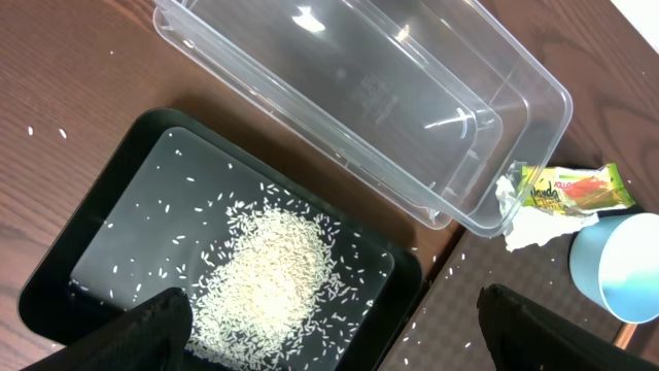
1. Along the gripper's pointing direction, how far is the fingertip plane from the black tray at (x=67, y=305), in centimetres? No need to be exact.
~12 cm
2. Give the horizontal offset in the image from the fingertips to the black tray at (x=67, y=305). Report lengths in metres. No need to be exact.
0.21 m left
